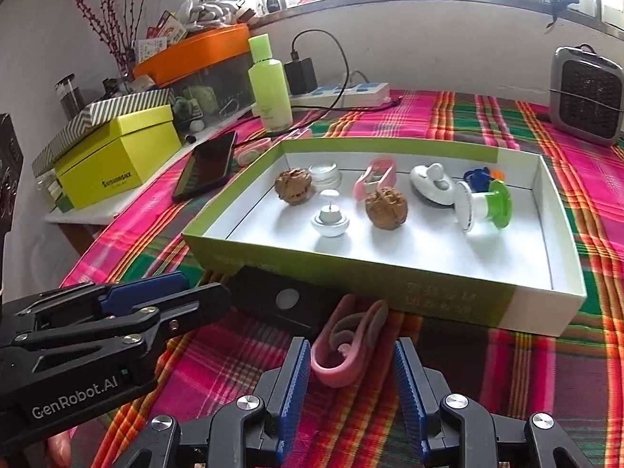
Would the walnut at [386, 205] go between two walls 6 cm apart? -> yes
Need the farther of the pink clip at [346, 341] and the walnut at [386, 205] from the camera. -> walnut
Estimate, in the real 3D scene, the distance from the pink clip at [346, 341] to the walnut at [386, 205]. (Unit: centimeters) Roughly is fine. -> 9
